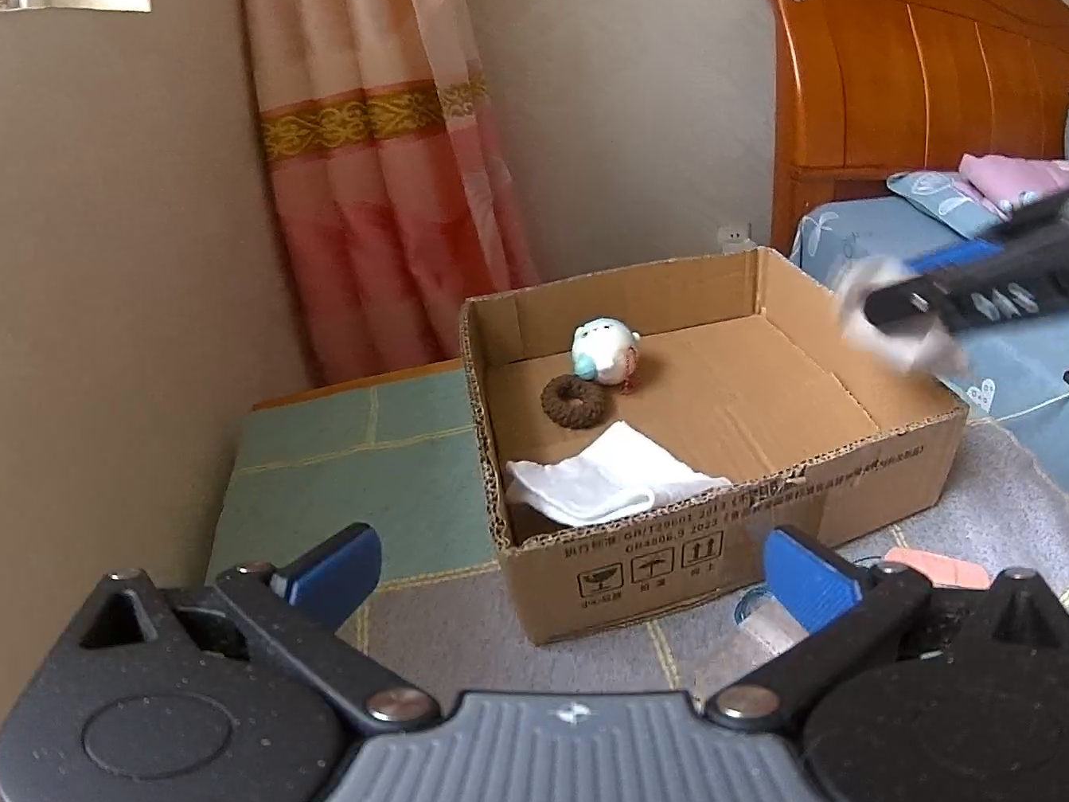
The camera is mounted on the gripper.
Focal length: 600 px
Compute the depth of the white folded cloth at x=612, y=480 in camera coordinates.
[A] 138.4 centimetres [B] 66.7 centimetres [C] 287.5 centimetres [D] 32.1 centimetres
[D]
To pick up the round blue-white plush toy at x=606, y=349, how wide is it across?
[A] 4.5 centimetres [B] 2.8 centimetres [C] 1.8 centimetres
[A]
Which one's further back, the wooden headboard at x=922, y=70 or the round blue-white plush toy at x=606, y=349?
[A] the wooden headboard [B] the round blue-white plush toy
[A]
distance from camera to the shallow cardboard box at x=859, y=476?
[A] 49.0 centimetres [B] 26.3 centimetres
[B]
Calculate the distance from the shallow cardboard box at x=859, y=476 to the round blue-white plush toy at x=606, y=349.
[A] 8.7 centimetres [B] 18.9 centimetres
[B]
